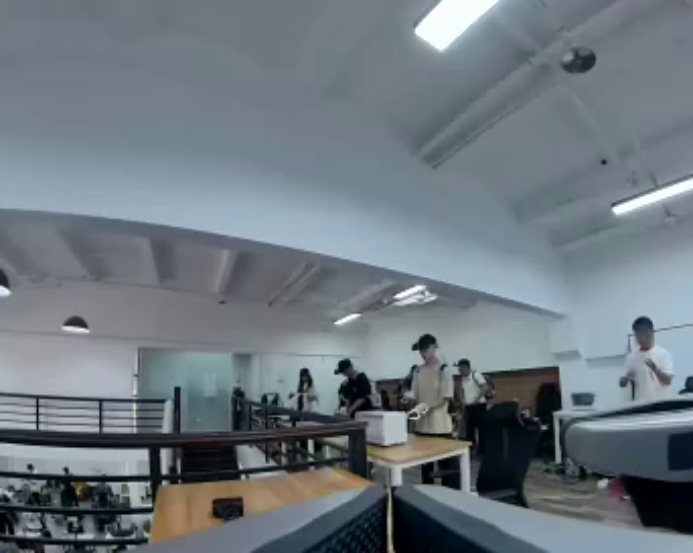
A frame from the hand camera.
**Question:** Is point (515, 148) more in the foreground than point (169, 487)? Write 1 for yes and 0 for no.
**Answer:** 0

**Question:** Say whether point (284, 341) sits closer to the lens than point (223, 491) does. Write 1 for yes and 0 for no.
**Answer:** 0

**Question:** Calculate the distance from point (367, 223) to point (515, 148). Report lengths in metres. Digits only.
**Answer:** 1.85

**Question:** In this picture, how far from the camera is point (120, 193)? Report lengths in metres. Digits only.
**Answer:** 1.62

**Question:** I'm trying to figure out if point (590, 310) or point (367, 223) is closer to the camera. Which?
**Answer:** point (367, 223)

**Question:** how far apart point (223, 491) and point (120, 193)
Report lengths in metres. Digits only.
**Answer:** 1.71

